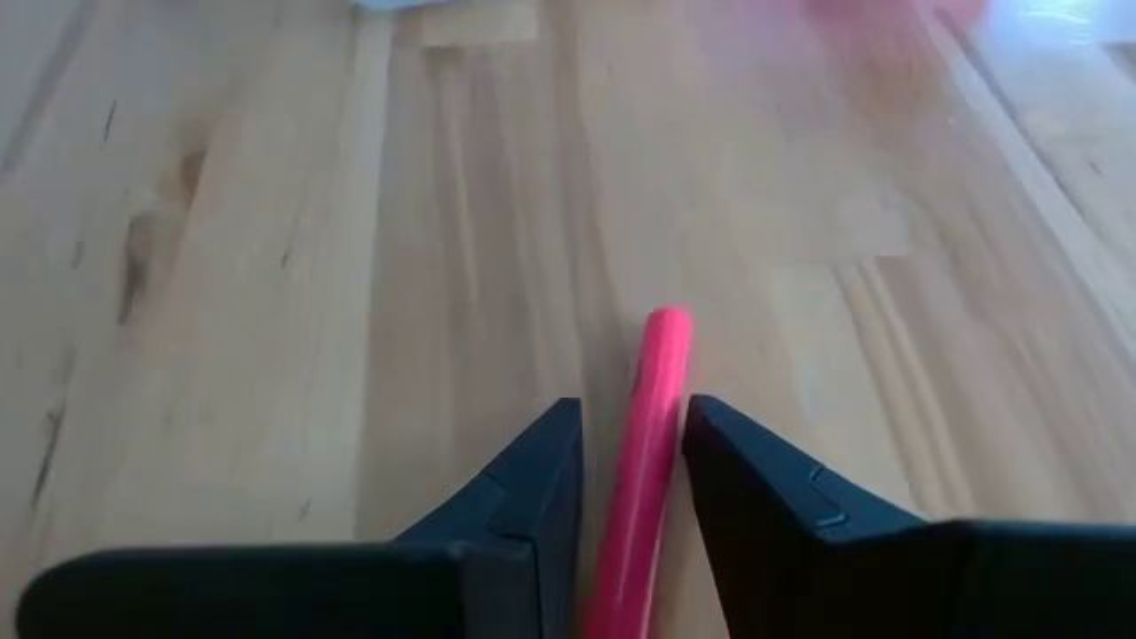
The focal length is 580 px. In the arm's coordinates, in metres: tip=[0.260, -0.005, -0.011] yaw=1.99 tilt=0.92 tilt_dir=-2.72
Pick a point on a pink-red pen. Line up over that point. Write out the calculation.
Pink-red pen: pixel (643, 426)
Where the gripper would land: (632, 420)
Offset right in the picture: about 0.002 m
Offset up in the picture: about -0.003 m
Picture right, in the arm's axes = (cos(yaw), sin(yaw)) = (cos(1.99), sin(1.99)) = (-0.407, 0.913)
Picture up, in the arm's axes = (-sin(yaw), cos(yaw)) = (-0.913, -0.407)
Move = offset right * picture right + offset up * picture up = 0.002 * (-0.407, 0.913) + (-0.003) * (-0.913, -0.407) = (0.002, 0.003) m
Target = tip + move = (0.260, -0.005) + (0.002, 0.003) = (0.262, -0.002) m
Length of the move = sqrt(0.002^2 + 0.003^2) = 0.004 m
Lined up to begin with (within 0.02 m)? 0.004 < 0.02, so yes
